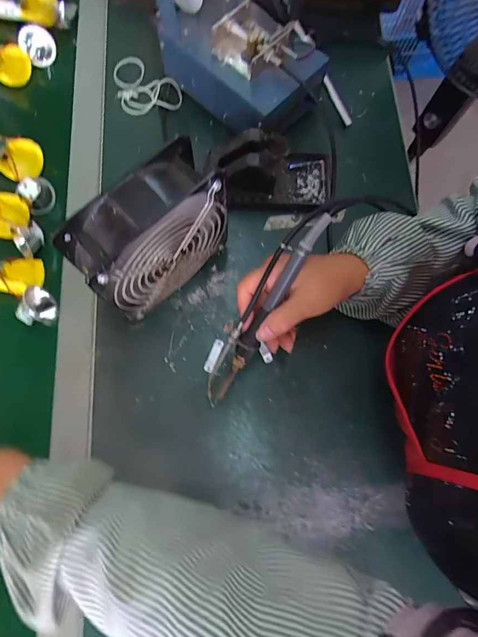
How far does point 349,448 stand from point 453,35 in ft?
1.850

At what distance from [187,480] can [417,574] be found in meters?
0.238

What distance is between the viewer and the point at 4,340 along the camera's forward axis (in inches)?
17.34

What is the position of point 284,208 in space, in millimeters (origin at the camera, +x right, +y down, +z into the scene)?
(55, -135, 442)

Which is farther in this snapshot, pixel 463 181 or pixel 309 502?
pixel 463 181

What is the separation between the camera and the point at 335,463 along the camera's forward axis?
1.252 ft

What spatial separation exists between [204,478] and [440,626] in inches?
8.80

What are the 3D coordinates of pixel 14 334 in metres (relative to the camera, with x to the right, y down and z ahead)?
(-0.283, 0.020, 0.444)

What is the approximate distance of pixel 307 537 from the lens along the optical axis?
36.5 centimetres

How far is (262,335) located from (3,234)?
0.338 meters

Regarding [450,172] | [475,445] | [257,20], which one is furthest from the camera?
[450,172]

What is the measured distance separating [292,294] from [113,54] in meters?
0.435

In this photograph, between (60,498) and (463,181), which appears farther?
(463,181)

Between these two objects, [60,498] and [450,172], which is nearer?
[60,498]

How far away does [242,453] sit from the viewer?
0.383 m

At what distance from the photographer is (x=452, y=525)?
0.253 meters

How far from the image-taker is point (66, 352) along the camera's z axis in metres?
0.397

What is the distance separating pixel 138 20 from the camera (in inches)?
20.54

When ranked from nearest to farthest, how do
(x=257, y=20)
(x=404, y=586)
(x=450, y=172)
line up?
1. (x=404, y=586)
2. (x=257, y=20)
3. (x=450, y=172)

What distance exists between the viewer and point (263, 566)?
266 millimetres

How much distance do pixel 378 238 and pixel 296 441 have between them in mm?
222

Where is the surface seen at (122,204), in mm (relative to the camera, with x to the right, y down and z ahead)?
(-93, -91, 283)

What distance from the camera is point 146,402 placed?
39.1 cm
